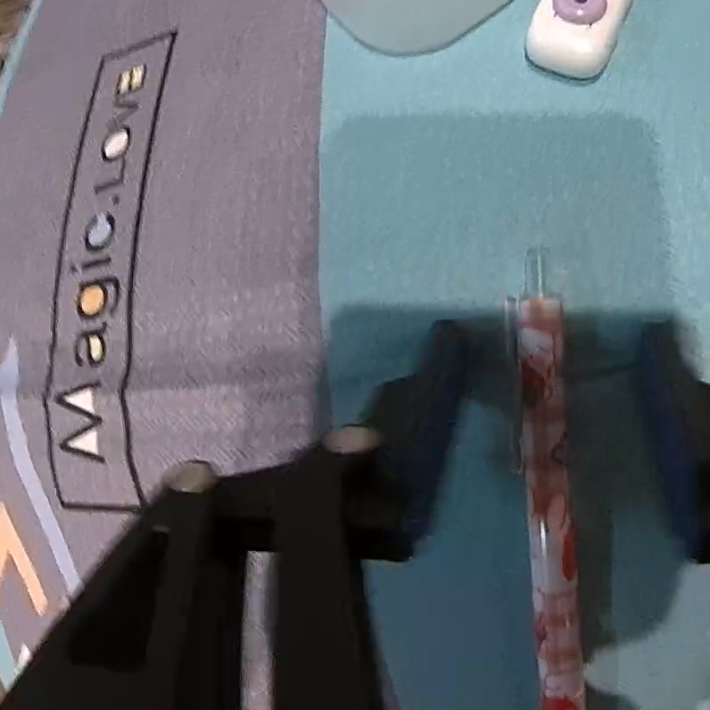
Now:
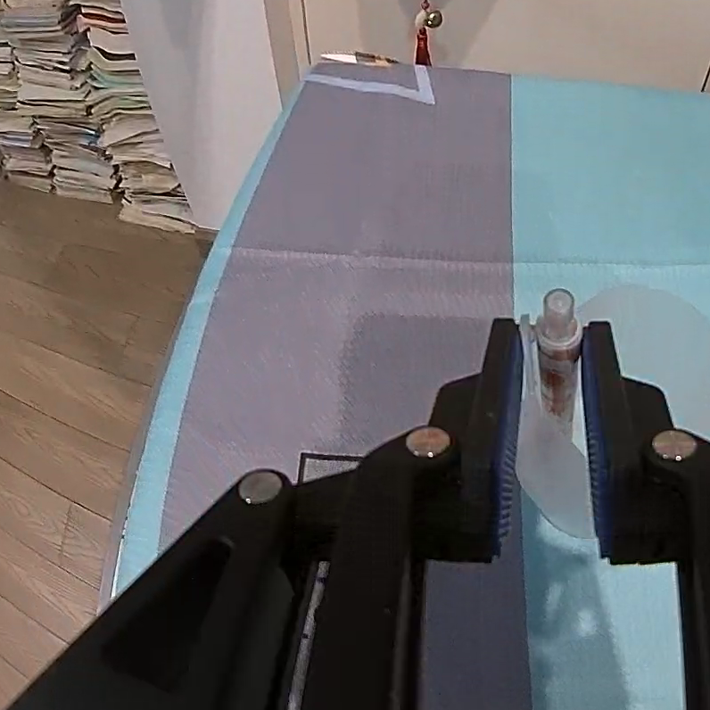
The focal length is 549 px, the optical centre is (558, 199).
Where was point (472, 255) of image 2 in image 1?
out of view
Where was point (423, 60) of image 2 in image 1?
out of view
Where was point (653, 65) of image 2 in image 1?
out of view
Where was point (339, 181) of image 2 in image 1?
out of view
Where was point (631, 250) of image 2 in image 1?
out of view
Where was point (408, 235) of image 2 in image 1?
out of view
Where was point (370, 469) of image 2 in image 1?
on the gripper
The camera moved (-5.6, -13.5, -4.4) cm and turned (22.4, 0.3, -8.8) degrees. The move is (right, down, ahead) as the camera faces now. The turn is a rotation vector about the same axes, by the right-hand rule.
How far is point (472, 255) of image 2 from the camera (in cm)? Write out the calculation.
In image 1: out of view, so can't triangulate
Estimated depth ~ 30.8 cm
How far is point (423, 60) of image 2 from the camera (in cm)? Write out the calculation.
In image 1: out of view, so can't triangulate
Estimated depth ~ 53.6 cm
